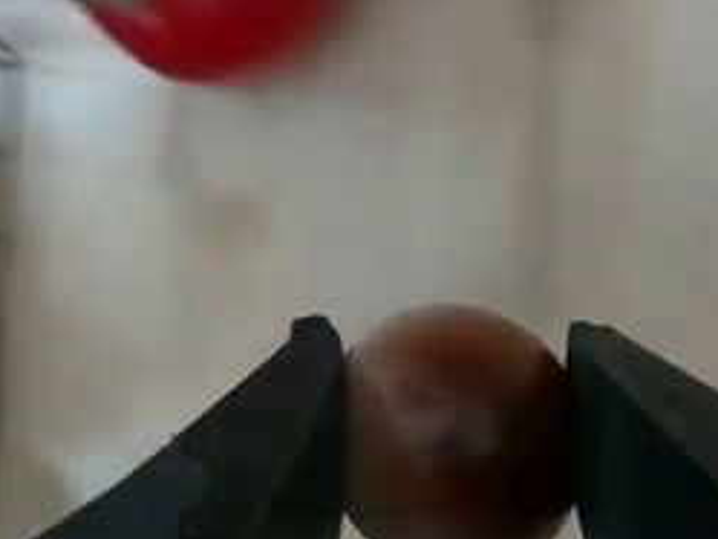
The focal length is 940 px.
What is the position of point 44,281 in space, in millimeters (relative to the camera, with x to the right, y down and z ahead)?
(-101, 3, 304)

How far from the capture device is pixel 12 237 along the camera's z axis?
310 mm

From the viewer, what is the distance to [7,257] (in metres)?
0.311

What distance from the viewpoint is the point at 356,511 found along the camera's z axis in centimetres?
10.2

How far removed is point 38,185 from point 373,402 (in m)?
0.233

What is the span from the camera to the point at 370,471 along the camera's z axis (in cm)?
9.9

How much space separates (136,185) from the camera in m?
0.284

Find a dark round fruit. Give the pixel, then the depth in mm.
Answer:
(454, 433), 96 mm

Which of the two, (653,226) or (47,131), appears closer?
(653,226)

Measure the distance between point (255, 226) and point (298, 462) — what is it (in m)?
0.194

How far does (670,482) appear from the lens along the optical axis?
0.076 m

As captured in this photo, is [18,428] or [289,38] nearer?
[289,38]

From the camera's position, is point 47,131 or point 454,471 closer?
point 454,471

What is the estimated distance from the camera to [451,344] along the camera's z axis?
0.331 ft

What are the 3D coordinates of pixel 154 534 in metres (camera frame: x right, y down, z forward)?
(-0.013, 0.017, 0.062)

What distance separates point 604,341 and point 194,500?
51mm

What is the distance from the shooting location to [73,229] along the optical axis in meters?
0.297
